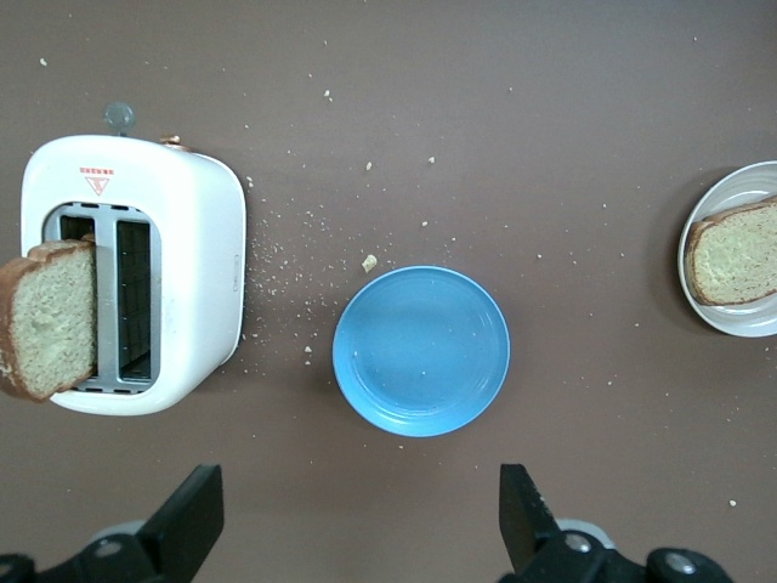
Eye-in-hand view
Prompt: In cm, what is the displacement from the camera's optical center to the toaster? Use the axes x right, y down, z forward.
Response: (-17.4, -6.7, 35.2)

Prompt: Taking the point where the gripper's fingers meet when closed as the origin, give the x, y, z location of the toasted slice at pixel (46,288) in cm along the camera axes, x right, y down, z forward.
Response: (-22.6, -6.8, 15.5)

